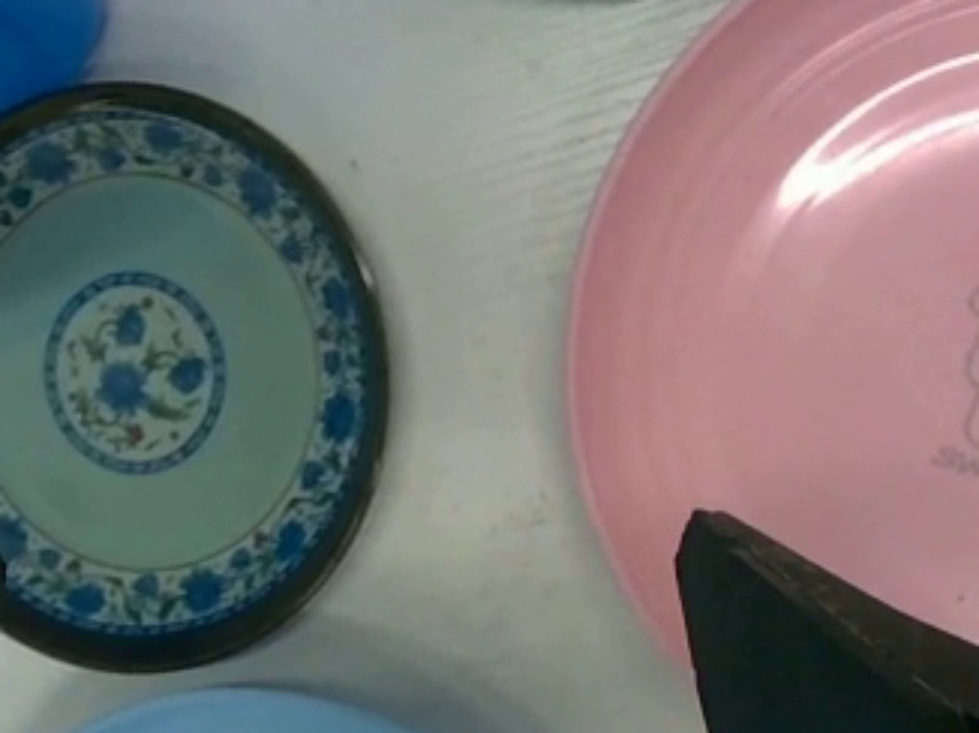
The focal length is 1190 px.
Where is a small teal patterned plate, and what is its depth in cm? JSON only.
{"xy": [127, 337], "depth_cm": 31.4}
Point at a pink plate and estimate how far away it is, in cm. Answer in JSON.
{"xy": [956, 283], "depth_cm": 25.6}
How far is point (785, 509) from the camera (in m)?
0.270
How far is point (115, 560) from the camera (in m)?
0.319
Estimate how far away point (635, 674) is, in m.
0.283
